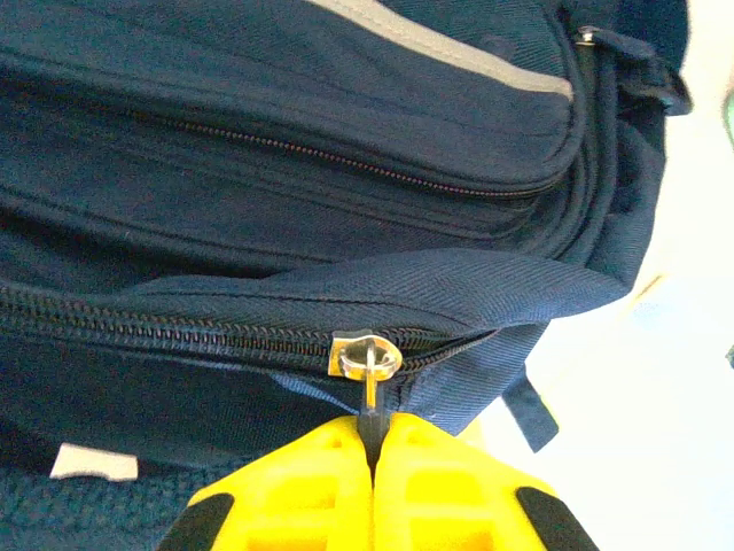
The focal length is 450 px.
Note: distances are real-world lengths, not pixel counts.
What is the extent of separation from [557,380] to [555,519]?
0.262m

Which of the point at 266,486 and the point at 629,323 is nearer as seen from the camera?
the point at 266,486

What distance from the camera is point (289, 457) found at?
0.074 m

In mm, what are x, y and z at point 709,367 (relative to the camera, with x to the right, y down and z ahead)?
(263, 73, 344)

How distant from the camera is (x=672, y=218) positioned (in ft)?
1.162

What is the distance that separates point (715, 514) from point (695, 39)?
1.282 ft

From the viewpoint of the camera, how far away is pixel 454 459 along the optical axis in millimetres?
72

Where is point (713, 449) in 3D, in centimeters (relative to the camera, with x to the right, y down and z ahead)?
(25.9, 13.2, 33.4)

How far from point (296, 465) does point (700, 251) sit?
0.403 metres

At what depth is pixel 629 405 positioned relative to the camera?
12.28 inches

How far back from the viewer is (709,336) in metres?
0.349

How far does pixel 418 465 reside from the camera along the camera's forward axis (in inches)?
2.80

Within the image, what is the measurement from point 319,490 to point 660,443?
338mm

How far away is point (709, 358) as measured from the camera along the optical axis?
345mm

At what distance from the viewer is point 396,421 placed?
87 mm

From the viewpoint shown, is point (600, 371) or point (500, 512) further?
point (600, 371)

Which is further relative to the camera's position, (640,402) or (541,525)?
(640,402)
